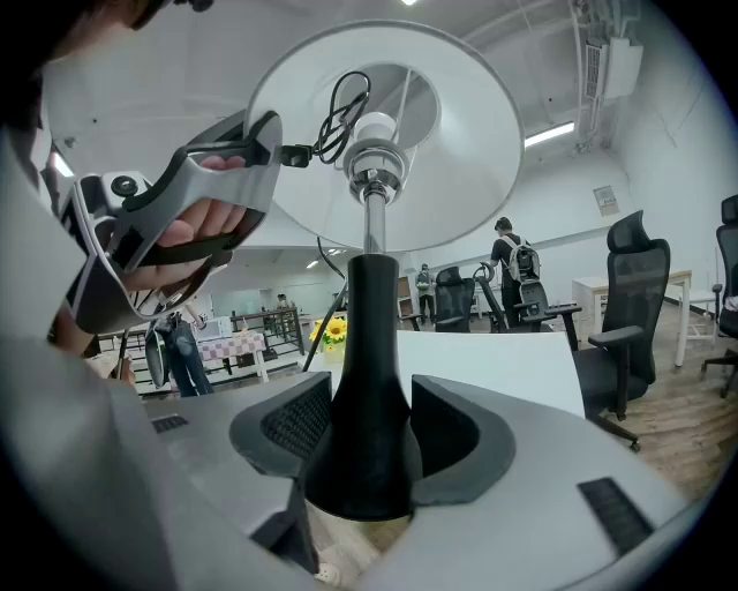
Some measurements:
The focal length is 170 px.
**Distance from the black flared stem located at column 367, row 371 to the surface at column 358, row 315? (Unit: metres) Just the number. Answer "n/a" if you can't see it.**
0.03

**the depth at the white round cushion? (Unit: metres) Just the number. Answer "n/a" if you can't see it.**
n/a

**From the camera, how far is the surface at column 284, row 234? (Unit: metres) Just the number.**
3.19

